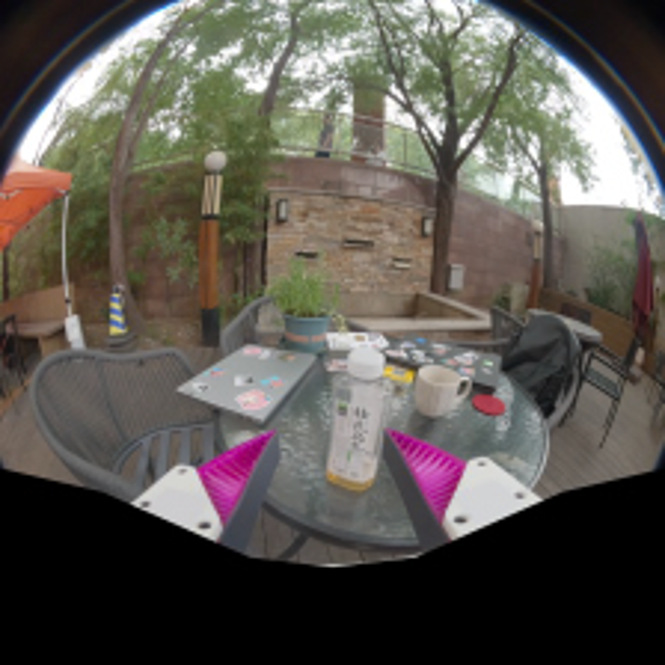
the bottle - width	6 cm
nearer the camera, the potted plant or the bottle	the bottle
